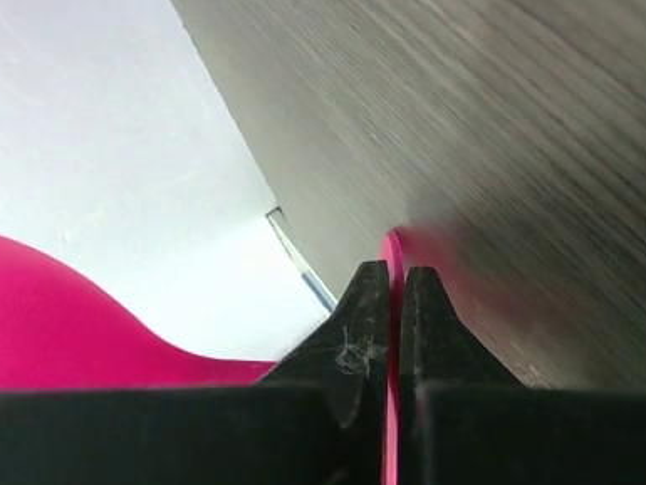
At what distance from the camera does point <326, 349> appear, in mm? 97 mm
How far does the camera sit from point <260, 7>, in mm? 144 mm
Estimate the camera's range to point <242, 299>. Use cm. 62.5 cm
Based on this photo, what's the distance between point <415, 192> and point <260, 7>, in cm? 5.4 cm
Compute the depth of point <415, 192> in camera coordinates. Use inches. 5.1 in
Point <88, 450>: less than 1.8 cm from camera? no
